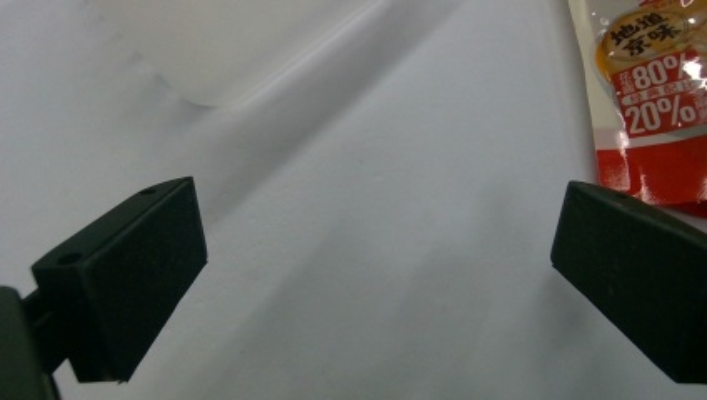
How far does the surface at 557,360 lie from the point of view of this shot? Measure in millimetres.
~106 millimetres.
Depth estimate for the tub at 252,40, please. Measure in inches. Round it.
~6 inches.
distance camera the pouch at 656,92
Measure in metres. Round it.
~0.12 metres.
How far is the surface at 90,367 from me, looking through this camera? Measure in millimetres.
~62 millimetres.
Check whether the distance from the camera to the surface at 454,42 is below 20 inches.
Yes.
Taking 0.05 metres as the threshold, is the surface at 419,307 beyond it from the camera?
Yes.
